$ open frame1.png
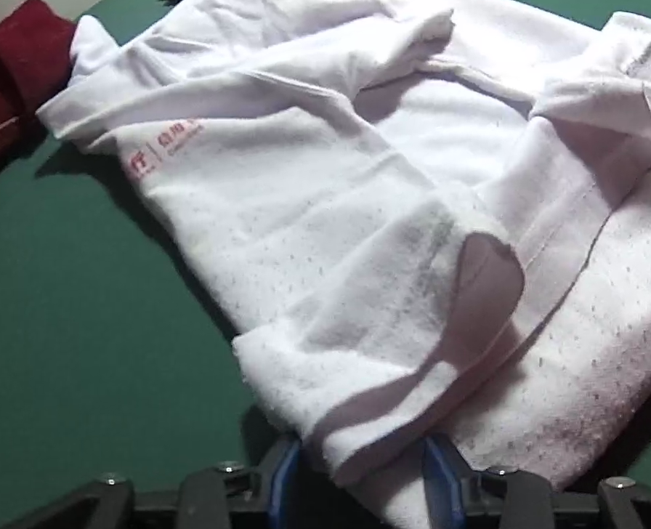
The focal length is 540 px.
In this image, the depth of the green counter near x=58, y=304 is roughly 11 inches.
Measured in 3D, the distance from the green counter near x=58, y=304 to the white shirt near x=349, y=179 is 7 inches.
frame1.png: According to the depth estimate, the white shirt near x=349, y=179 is 10 inches from the camera.
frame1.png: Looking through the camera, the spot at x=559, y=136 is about 7 inches away.
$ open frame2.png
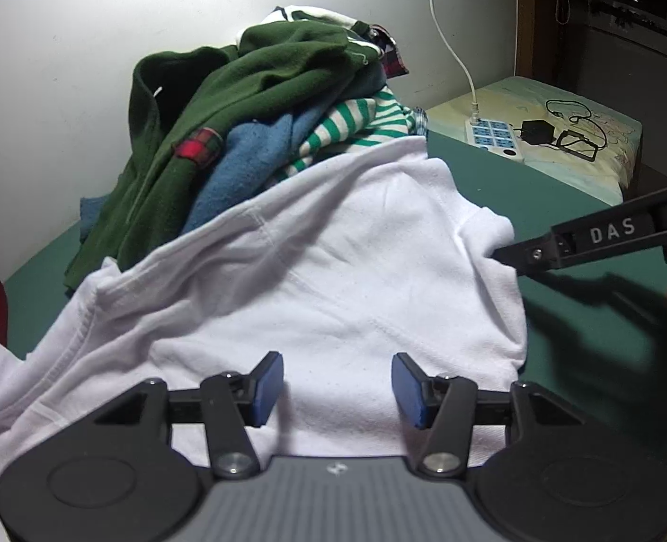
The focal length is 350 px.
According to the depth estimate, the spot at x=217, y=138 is 8 inches from the camera.
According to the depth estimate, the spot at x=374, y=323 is 8 inches from the camera.
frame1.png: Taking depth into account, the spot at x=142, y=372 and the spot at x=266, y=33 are 9 inches apart.
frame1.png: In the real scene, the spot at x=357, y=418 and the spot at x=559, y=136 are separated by 5 inches, point to point.
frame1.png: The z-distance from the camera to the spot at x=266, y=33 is 13 inches.
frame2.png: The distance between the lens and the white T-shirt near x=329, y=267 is 9 inches.
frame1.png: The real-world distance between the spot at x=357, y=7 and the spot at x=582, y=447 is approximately 11 inches.
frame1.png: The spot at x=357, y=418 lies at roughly 6 inches from the camera.
